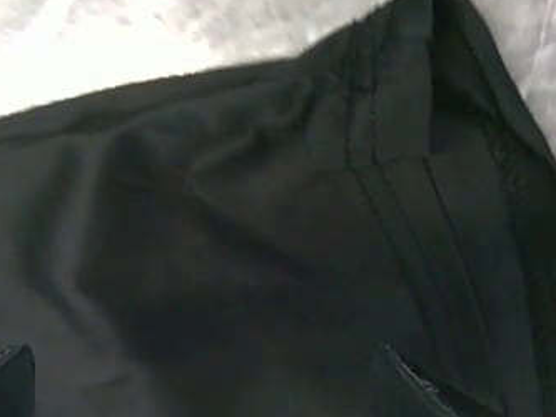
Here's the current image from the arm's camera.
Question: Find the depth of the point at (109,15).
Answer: 7.0 inches.

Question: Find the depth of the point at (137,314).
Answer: 7.5 inches.

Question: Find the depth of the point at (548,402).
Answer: 7.2 inches.

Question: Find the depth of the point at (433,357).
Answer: 7.2 inches.

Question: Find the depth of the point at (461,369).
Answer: 7.2 inches.

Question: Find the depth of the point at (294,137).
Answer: 7.0 inches.

